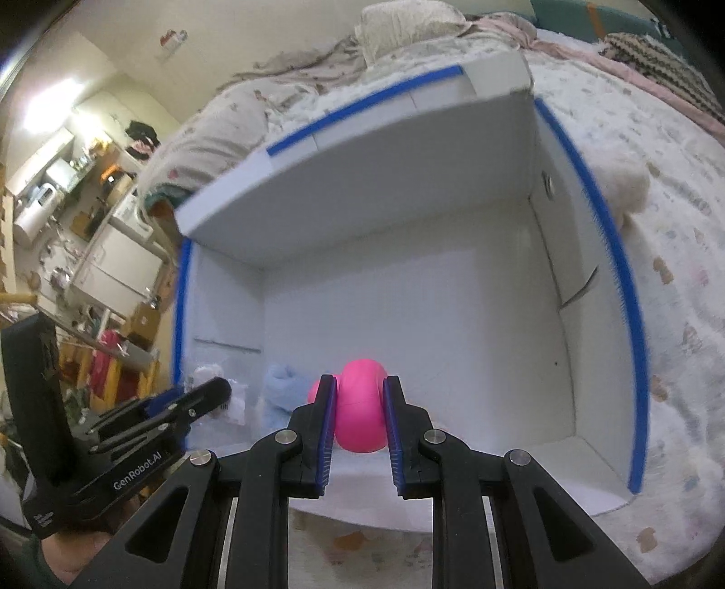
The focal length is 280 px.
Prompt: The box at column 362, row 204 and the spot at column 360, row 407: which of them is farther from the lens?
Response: the box

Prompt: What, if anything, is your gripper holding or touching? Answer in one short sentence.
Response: A smooth, bright pink, rounded object is between my gripper's fingers.

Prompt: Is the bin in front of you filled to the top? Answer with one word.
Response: No

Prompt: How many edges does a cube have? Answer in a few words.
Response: Twelve edges

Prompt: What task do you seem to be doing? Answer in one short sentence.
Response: I seem to be picking up an item from a white bin or putting it in.

